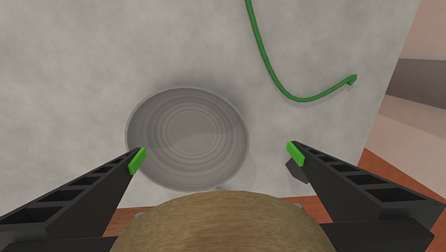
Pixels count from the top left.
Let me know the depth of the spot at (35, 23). 0.200 meters
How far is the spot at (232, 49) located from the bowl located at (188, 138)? 0.148 meters
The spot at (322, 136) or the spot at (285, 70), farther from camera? the spot at (322, 136)
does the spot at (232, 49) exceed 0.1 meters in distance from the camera yes
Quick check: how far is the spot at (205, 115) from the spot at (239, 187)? 0.165 meters
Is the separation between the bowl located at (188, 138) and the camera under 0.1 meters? no
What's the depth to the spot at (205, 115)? 0.257 meters
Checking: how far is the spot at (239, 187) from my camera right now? 0.328 meters
